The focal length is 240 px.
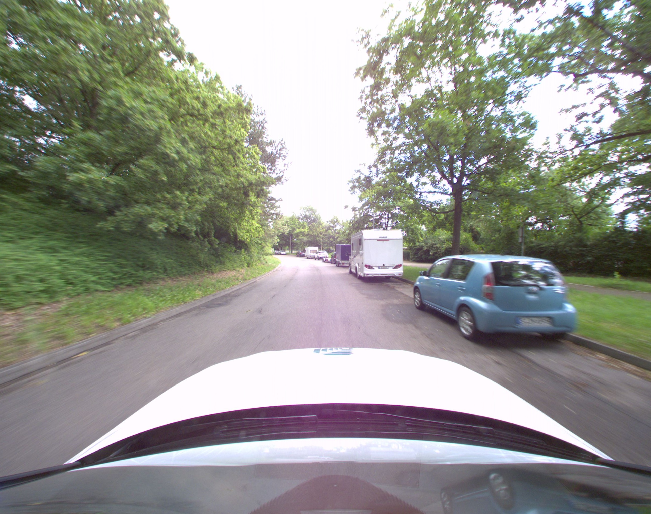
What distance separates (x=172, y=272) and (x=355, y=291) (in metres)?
7.16

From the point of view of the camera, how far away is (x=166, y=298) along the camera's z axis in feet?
22.8

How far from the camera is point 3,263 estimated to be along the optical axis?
456cm

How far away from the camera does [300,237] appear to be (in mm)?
66040

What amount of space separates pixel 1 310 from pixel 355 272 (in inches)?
526

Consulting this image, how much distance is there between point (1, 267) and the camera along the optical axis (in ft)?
14.8

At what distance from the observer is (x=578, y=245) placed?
1753cm

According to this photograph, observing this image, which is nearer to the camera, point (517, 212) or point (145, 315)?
point (145, 315)

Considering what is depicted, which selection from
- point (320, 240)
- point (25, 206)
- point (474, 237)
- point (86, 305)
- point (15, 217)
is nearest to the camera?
point (86, 305)

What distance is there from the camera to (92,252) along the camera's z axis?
6.49 metres

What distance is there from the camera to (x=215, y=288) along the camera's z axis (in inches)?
391

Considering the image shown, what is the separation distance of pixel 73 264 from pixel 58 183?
7.04 ft

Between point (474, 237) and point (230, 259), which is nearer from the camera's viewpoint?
point (230, 259)

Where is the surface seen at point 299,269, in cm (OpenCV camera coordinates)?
(-293, 130, 2337)

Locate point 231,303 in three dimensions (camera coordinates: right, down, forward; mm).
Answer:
(-3188, 1511, 7852)

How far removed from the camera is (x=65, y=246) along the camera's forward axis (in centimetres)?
622

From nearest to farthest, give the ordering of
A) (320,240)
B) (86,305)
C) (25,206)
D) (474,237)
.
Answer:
(86,305), (25,206), (474,237), (320,240)

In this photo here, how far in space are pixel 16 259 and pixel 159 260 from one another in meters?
3.85

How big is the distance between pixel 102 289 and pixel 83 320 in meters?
1.72

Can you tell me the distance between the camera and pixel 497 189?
12.6 metres

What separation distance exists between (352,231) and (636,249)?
20.2 meters

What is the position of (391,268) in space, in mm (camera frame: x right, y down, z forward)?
(3266, 701, 12935)

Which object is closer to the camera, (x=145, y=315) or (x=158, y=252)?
(x=145, y=315)
